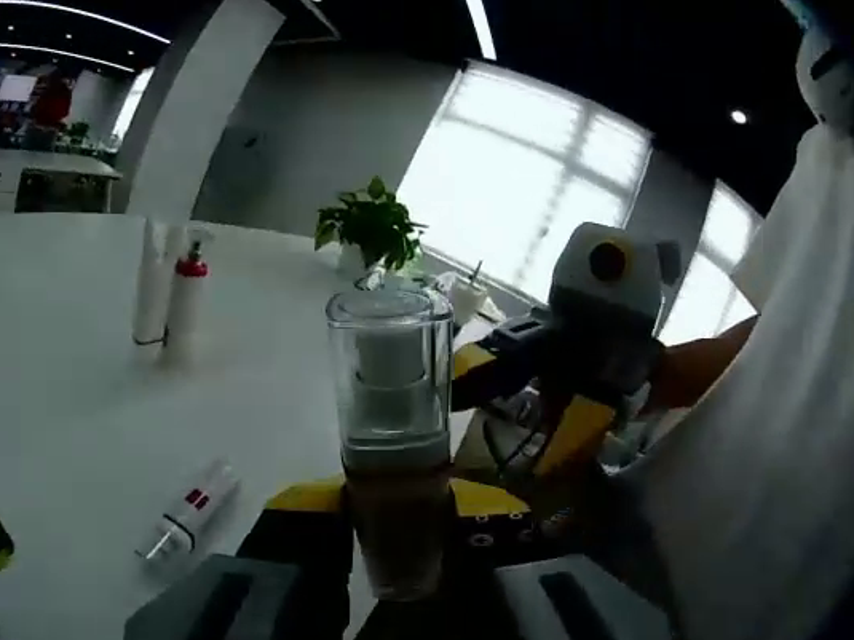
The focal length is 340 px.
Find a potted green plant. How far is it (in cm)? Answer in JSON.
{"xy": [369, 222], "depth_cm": 115.2}
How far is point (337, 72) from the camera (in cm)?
259.3
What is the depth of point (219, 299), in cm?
58.9
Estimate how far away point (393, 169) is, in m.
2.601
